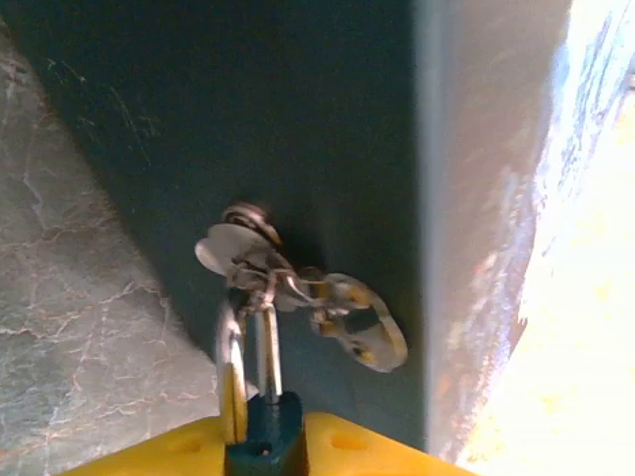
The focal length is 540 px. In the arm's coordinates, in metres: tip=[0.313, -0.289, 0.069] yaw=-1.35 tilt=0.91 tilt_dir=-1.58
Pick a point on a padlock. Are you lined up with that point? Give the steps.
Padlock: pixel (265, 475)
Where the gripper would land if lowered straight down: (74, 309)
Offset right in the image: about -0.012 m, ignoring height (the point only appears right of the landing spot because of the viewpoint)
Offset up in the image: about 0.015 m, ignoring height (the point only appears below the landing spot because of the viewpoint)
Image right, in the arm's axes = (cos(yaw), sin(yaw)) = (cos(-1.35), sin(-1.35)) = (0.219, -0.976)
Image up, in the arm's axes = (-sin(yaw), cos(yaw)) = (0.976, 0.219)
Move = offset right * image right + offset up * image up = -0.012 * (0.219, -0.976) + 0.015 * (0.976, 0.219) = (0.012, 0.015) m
Target = tip + move = (0.313, -0.289) + (0.012, 0.015) = (0.325, -0.274) m
Length of the move = sqrt(0.012^2 + 0.015^2) = 0.019 m
Lined up (within 0.02 m)? 0.019 < 0.02, so yes
